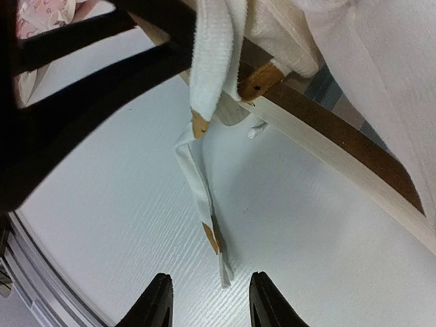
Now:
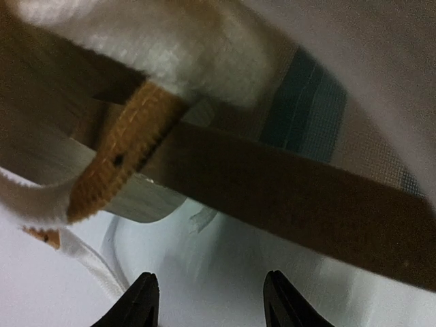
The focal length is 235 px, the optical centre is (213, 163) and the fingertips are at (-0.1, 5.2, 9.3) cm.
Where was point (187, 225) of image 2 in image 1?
[248, 132]
